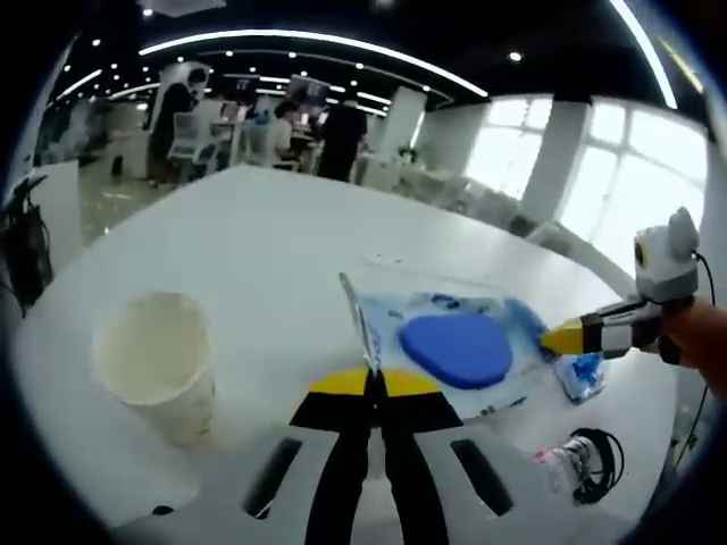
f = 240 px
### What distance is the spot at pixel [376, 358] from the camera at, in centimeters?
12.8 cm, roughly.

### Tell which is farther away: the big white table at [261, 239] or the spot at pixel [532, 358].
Probably the big white table at [261, 239].

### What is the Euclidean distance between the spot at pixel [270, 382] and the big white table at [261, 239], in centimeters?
About 24.0 cm, straight-line.

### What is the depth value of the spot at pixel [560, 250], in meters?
Close to 2.054 m.

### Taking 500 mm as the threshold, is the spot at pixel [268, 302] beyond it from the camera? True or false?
false

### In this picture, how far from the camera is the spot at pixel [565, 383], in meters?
Estimated at 0.219 m.

